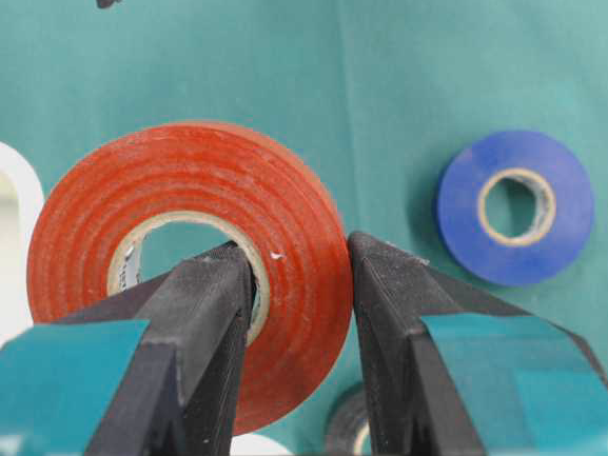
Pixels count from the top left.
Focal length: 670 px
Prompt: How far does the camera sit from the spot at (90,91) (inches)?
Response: That's 14 inches.

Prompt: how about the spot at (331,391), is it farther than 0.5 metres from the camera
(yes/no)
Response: No

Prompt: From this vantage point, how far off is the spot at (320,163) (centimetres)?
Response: Somewhere near 35 centimetres.

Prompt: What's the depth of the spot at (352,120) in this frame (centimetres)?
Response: The camera is 35 centimetres from the spot at (352,120).

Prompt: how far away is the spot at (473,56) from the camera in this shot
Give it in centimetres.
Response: I'd say 35 centimetres.

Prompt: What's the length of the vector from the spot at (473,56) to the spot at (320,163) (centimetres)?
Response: Roughly 10 centimetres in a straight line.

